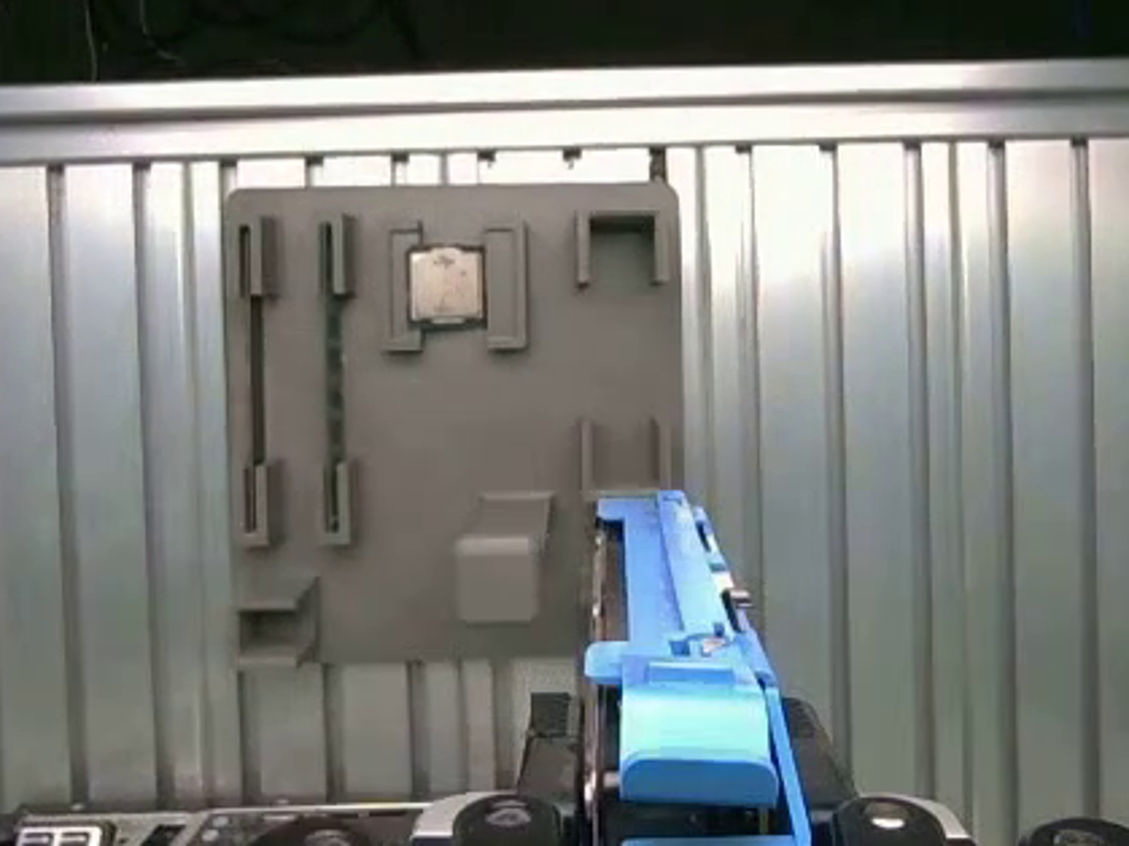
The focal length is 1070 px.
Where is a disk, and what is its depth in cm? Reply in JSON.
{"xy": [666, 615], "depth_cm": 16.6}
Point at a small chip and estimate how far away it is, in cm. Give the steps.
Position in the image: (448, 289)
Opposite edges: (445, 246), (445, 324)
Size in pixels = 324 - 246 = 78 px
Actual size ≈ 3.5 cm
Distance = focal length × actual size / size in pixels = 1070 × 3.5 / 78 = 48.0 cm
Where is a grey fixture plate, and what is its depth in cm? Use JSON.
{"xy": [459, 427], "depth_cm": 48.7}
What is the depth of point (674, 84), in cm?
49.6
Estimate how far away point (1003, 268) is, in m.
0.503
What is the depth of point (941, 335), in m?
0.502
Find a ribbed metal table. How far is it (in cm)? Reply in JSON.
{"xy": [1052, 478], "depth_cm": 50.4}
